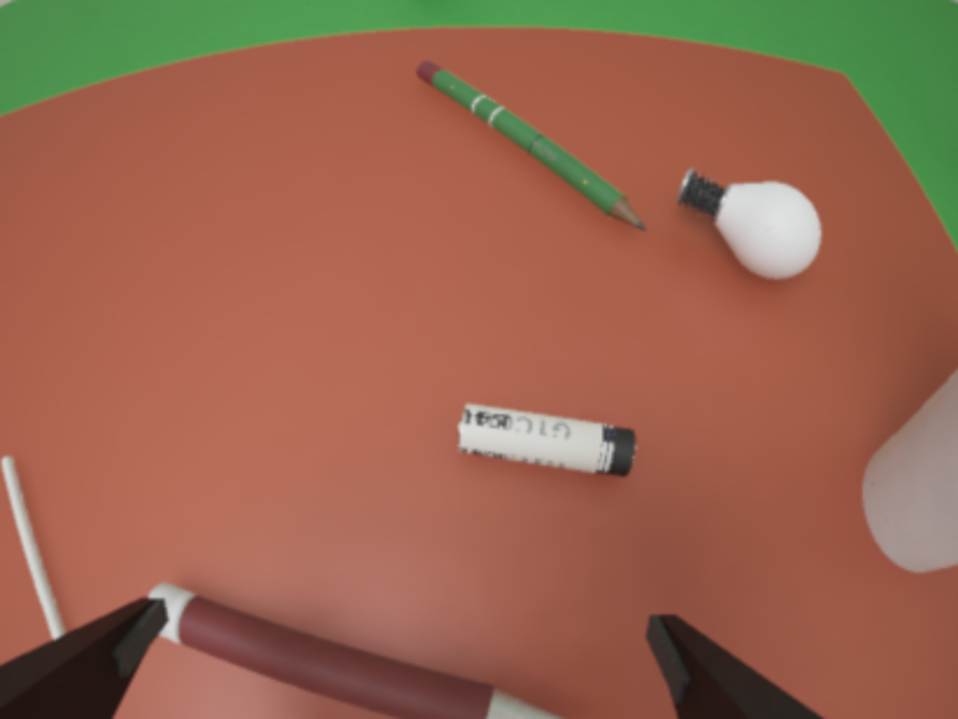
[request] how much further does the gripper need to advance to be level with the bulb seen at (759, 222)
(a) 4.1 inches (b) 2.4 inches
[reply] (a)
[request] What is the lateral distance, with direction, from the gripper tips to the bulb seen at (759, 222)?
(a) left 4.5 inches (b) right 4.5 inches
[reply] (b)
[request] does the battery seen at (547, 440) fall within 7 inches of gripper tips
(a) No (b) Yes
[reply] (b)
